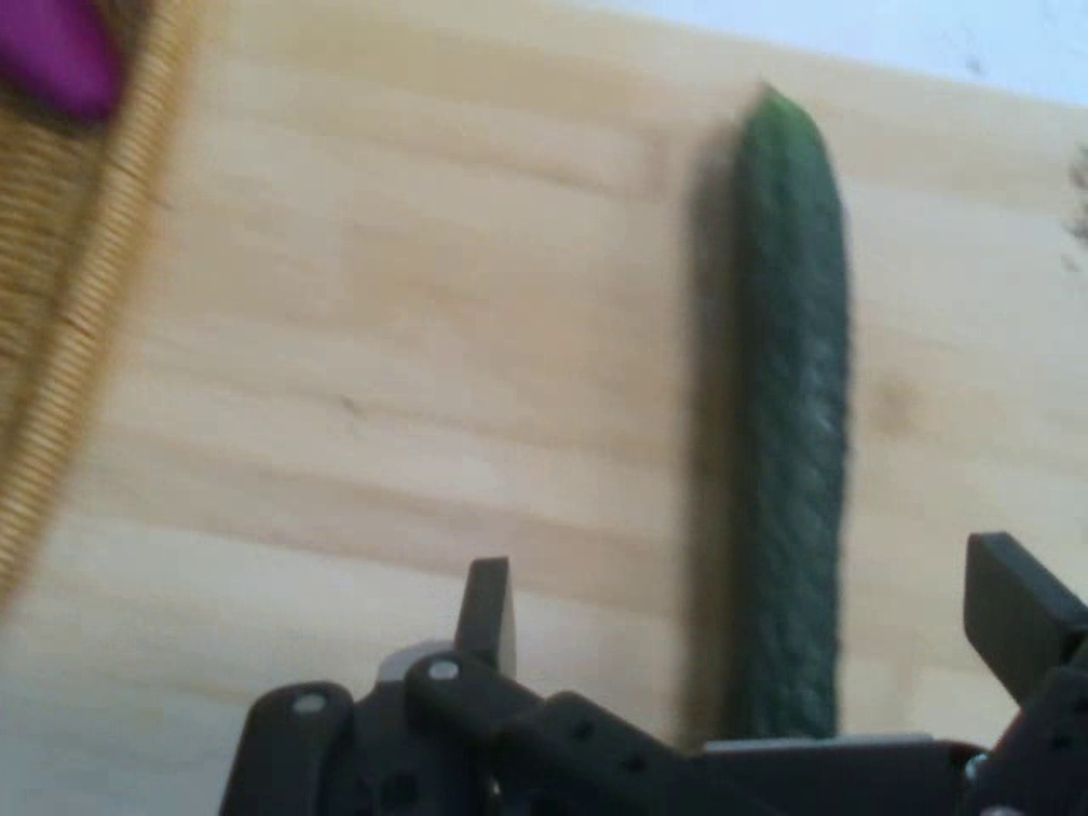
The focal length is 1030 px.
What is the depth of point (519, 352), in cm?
33.3
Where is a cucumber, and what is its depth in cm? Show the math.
Location: (799, 400)
Edges: (739, 413), (847, 415)
Apparent size = √((847 − 739)² + (415 − 413)²) = 108 px
Actual size ≈ 3.2 cm
Depth = focal length × actual size ÷ apparent size = 1030 × 3.2 ÷ 108 = 30.5 cm
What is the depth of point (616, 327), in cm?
33.7
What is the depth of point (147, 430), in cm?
31.7
